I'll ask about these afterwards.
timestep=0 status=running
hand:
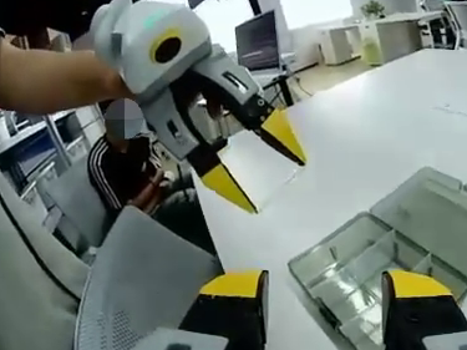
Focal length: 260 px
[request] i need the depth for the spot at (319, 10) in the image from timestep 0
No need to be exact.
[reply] It's roughly 409 centimetres from the lens.
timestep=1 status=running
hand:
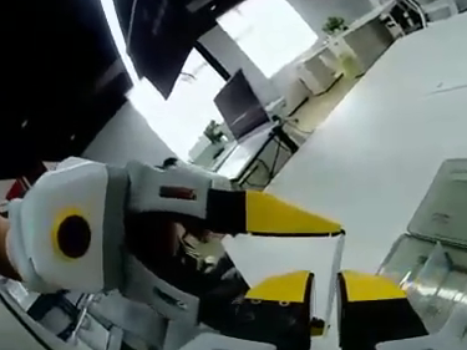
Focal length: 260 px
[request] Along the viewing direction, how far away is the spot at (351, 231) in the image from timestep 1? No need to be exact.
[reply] Close to 39 centimetres.
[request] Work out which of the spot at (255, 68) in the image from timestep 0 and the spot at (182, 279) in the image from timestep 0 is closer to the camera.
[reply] It looks like the spot at (182, 279) in the image from timestep 0 is nearer.
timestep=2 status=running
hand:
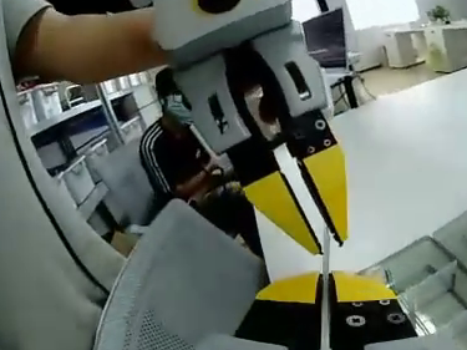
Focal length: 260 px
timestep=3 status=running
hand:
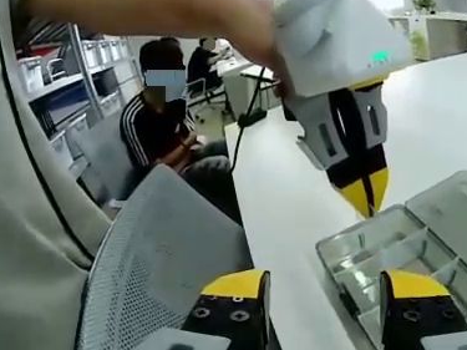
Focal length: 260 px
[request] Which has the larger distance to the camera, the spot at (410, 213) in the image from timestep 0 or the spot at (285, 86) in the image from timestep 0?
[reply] The spot at (285, 86) in the image from timestep 0 is further.
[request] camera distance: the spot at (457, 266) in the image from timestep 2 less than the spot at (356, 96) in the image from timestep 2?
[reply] Yep.
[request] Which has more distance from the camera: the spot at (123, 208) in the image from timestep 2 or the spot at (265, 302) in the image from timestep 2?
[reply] The farther one is the spot at (123, 208) in the image from timestep 2.
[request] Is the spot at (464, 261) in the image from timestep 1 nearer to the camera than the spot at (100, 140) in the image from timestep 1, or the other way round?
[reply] The spot at (464, 261) in the image from timestep 1 is nearer.
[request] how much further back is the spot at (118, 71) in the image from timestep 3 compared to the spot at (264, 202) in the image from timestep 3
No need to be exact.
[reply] Just about 273 centimetres.
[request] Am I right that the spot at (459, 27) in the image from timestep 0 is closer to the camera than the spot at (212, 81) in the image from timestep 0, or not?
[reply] Nope.
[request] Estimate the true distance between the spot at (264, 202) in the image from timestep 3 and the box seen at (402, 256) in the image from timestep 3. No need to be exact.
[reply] About 26 centimetres apart.
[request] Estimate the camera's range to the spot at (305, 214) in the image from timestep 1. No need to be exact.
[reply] That's 12 centimetres.
